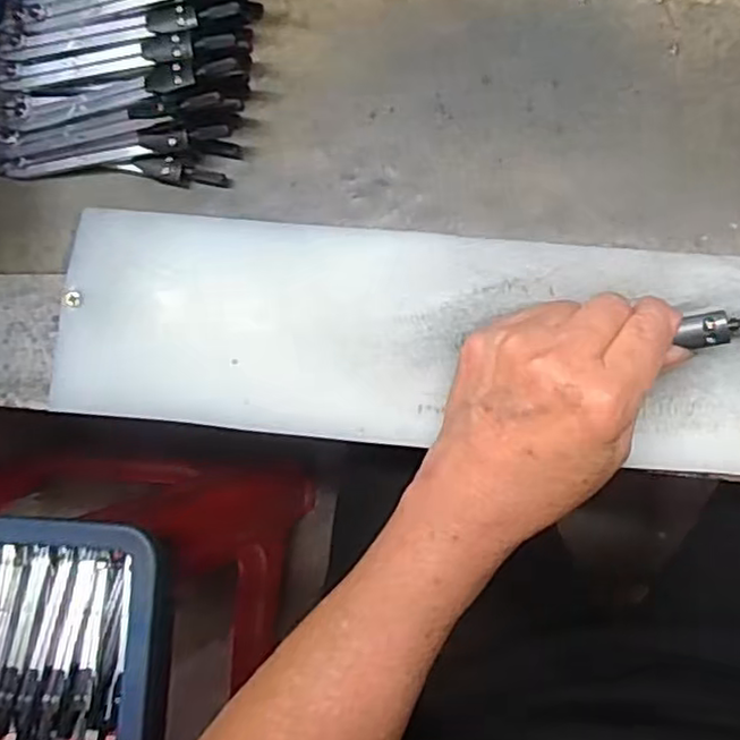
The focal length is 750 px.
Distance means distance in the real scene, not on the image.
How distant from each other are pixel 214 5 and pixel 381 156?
95 mm

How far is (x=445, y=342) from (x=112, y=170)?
173mm

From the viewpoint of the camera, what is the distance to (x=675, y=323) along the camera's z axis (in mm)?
280

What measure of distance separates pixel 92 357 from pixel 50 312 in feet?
0.109

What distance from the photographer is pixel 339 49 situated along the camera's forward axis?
0.351 meters

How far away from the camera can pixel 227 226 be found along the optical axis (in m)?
0.348

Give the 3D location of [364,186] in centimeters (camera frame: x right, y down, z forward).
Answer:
(-0.2, -8.5, 34.3)

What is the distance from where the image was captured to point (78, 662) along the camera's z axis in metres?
0.477

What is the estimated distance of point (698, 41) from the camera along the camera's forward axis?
1.059 ft

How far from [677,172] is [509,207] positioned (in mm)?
76

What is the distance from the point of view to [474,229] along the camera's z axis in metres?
0.331

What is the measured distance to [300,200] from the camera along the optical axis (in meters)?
0.348

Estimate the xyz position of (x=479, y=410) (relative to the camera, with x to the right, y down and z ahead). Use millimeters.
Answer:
(42, 15, 282)

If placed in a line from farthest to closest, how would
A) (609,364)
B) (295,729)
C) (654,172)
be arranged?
1. (654,172)
2. (295,729)
3. (609,364)

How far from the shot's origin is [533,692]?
340 mm

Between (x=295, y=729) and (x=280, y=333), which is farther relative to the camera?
(x=280, y=333)

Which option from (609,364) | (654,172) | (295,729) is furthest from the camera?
(654,172)

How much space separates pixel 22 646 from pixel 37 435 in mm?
620

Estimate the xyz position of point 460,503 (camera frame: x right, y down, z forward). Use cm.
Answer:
(3.5, 5.0, 28.2)

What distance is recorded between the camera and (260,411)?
1.089 feet

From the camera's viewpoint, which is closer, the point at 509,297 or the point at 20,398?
the point at 509,297

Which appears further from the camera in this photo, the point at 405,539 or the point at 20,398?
the point at 20,398

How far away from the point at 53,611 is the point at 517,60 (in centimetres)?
42.0
